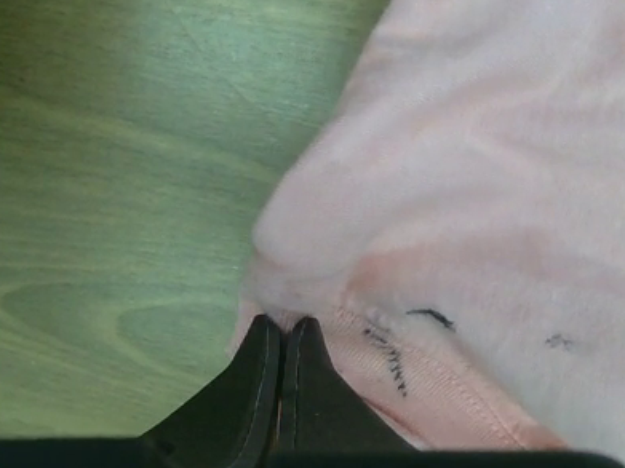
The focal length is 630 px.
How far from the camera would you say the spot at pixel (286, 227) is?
5.7 in

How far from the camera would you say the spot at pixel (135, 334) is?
7.0 in

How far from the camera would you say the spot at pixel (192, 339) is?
7.0 in

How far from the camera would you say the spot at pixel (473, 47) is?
5.5 in

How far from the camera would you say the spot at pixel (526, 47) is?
5.5 in

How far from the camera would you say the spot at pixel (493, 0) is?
5.4 in

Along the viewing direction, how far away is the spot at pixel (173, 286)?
6.8 in

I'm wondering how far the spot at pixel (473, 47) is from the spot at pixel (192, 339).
4.2 in

